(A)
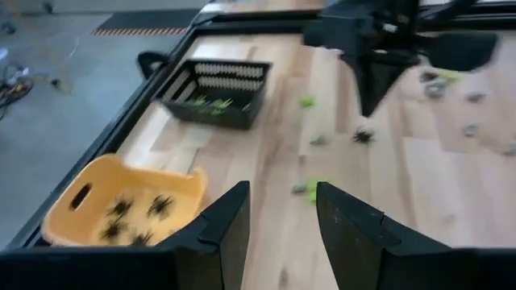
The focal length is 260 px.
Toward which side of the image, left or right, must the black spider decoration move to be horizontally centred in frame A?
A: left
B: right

B: right

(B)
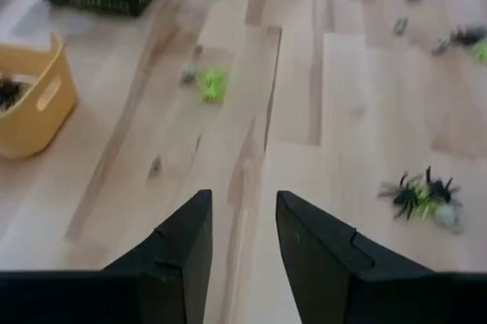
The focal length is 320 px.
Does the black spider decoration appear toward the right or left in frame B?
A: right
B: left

B: left

